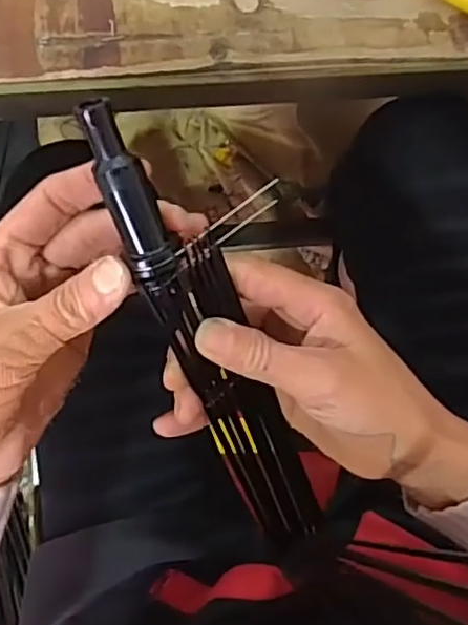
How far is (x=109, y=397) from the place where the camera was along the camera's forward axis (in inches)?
16.55

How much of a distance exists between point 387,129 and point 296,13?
0.112m

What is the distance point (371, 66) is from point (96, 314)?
0.719 ft

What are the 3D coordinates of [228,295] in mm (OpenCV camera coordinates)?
(-2, -8, 279)

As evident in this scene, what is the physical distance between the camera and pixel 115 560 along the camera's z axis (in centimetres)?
42.4

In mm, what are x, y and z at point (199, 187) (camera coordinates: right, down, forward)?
(-53, -206, 1059)

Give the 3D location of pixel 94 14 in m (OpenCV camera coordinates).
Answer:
(-0.075, -0.163, 0.353)

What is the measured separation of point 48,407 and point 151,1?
0.735ft

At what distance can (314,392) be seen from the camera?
28.0cm

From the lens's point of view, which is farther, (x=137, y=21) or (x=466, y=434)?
(x=137, y=21)

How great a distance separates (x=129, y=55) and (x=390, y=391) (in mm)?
227

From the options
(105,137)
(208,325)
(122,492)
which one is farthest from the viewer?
(122,492)

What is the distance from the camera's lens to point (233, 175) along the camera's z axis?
3.515 feet

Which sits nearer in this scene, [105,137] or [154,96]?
[105,137]

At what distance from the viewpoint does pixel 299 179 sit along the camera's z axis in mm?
1012

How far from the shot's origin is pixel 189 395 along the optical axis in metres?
0.292

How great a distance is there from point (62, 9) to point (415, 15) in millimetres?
197

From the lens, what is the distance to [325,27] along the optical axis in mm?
354

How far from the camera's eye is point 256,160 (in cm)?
103.4

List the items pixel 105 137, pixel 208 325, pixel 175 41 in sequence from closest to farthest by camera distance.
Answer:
pixel 105 137, pixel 208 325, pixel 175 41

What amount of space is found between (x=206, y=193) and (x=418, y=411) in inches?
32.44

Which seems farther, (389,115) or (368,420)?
(389,115)

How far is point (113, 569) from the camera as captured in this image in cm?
42.3
